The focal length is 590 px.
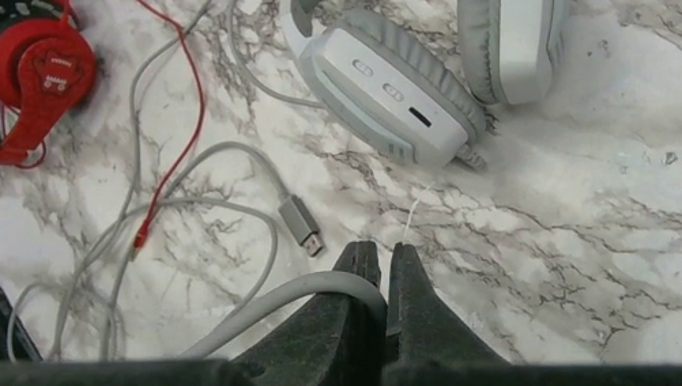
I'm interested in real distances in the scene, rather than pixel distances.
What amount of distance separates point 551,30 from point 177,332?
353 millimetres

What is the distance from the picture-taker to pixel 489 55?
0.289 meters

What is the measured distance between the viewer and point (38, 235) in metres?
0.595

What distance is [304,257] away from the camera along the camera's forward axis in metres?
0.427

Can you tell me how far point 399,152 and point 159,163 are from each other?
0.866ft

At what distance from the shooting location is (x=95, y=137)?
22.94 inches

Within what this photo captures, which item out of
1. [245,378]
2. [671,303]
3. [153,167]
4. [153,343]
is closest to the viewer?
[245,378]

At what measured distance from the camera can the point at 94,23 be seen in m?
0.626

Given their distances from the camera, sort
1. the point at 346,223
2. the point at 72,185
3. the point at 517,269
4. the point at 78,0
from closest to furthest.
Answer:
1. the point at 517,269
2. the point at 346,223
3. the point at 72,185
4. the point at 78,0

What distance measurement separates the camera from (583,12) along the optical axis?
355 millimetres

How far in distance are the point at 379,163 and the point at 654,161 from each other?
0.582ft

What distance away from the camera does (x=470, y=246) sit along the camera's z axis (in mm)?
363

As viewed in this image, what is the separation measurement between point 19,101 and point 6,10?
112 mm

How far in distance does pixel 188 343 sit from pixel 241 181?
129 millimetres

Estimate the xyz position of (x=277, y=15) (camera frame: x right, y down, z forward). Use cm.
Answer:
(-5.1, -14.7, 49.4)

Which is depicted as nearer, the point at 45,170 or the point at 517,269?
the point at 517,269

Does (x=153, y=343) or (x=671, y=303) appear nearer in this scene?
(x=671, y=303)

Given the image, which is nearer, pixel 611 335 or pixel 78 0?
pixel 611 335

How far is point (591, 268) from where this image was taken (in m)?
0.321

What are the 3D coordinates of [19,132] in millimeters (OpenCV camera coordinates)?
(-286, -55, 563)

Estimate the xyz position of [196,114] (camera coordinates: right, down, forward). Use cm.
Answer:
(-12.1, -6.7, 51.7)

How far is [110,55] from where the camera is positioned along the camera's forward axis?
59.8 centimetres

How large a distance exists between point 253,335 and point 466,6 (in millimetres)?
273
